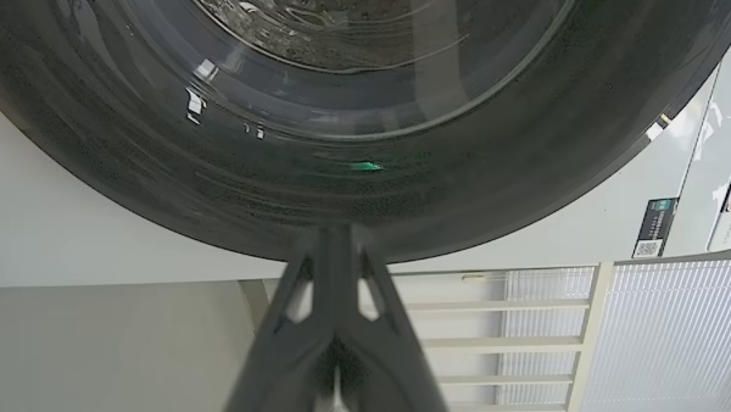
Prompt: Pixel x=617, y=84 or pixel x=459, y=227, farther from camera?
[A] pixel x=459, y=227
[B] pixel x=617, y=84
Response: A

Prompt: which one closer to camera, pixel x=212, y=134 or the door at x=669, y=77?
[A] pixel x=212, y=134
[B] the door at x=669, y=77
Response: B

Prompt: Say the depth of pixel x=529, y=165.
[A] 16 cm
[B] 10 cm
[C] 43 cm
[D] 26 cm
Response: C

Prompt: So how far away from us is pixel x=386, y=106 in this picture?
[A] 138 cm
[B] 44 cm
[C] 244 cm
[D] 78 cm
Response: B

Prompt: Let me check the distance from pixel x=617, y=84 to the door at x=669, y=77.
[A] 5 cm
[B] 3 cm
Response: B

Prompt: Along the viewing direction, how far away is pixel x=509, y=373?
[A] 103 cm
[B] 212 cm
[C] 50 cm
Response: B

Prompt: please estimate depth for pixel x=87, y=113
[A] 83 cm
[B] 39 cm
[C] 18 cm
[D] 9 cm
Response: B

